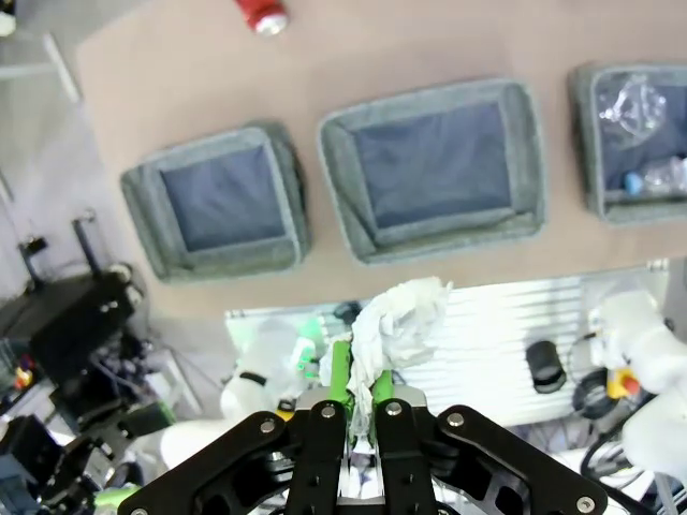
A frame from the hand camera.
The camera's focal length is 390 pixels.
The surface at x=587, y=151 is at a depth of 46cm.
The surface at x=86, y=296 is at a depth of 156cm.
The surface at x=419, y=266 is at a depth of 63cm.
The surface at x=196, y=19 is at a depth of 51cm.
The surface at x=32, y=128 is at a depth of 164cm.
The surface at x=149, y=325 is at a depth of 209cm.
